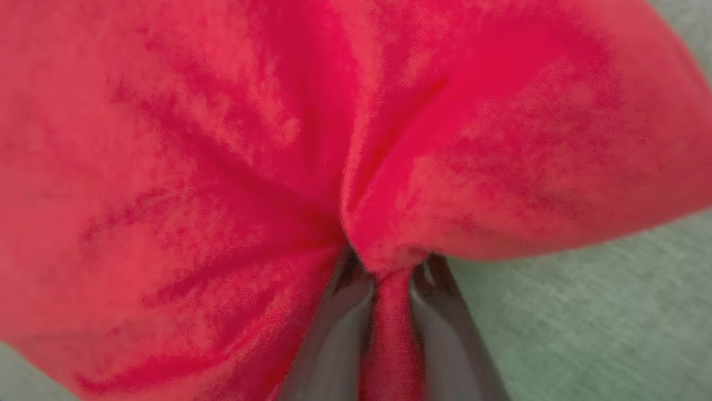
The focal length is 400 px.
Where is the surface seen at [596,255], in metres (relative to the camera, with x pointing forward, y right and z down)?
(0.077, 0.049, 0.011)

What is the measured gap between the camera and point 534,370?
0.271ft

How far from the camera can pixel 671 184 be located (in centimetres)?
7.1

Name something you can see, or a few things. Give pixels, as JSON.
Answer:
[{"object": "garment", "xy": [192, 125]}]

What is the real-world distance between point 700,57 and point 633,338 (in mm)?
56

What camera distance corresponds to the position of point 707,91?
66mm

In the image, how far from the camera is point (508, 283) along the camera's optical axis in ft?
0.270

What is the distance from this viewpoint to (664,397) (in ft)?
0.250

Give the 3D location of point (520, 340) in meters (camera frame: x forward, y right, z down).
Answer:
(0.083, 0.036, 0.030)

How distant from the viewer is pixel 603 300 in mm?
76

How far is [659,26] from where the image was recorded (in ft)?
0.220

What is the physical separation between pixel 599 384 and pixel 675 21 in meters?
0.073

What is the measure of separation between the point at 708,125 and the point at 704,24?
0.018 m

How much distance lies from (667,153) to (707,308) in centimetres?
3.3

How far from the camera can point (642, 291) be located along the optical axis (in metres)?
0.074
